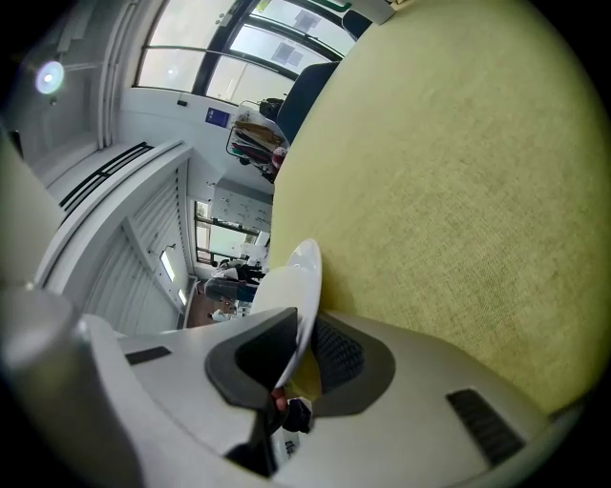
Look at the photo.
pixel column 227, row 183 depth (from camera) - 2.87 m.
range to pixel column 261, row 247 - 4.67 m.
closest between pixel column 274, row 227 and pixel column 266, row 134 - Pixel column 274, row 227.
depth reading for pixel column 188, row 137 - 2.08 m.
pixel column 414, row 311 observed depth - 0.06 m.
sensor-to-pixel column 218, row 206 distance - 2.99 m.
